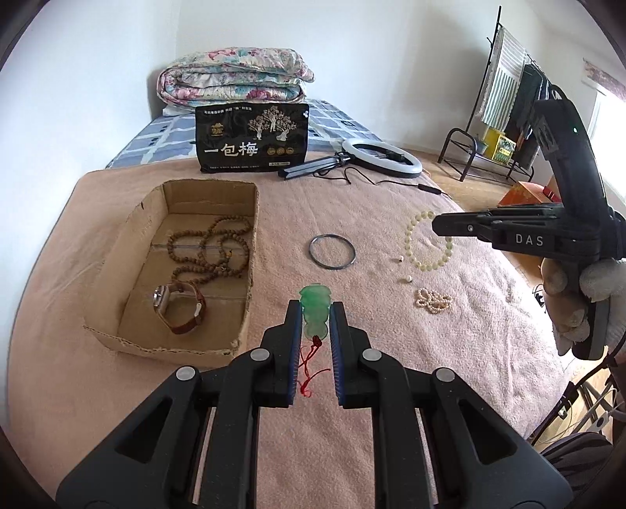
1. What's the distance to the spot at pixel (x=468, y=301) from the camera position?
Depth: 0.320 m.
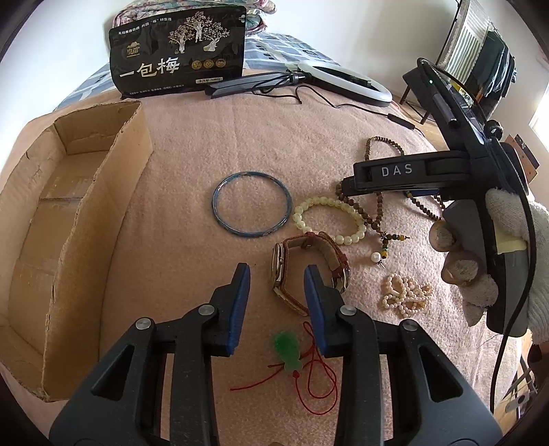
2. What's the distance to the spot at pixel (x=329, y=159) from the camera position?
Depth: 0.234 m.
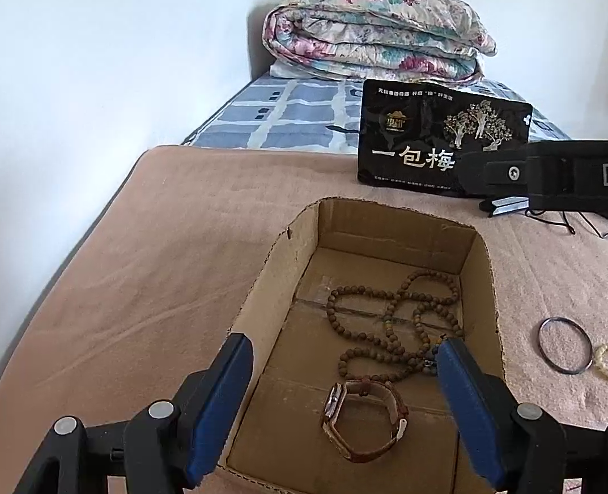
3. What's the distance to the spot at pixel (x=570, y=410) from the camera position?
Depth: 0.207 m.
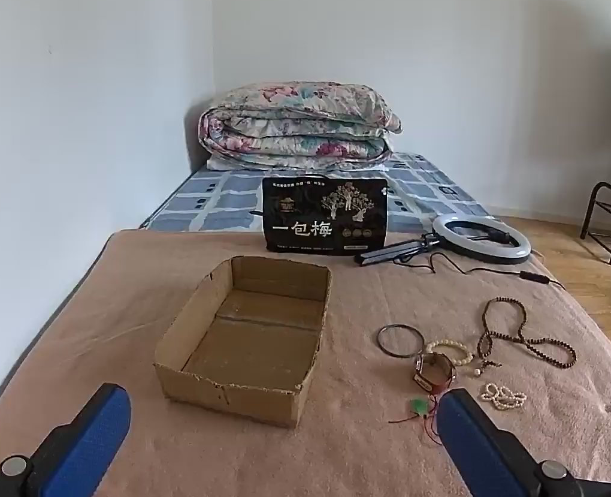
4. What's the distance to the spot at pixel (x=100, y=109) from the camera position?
Depth: 0.657 m.
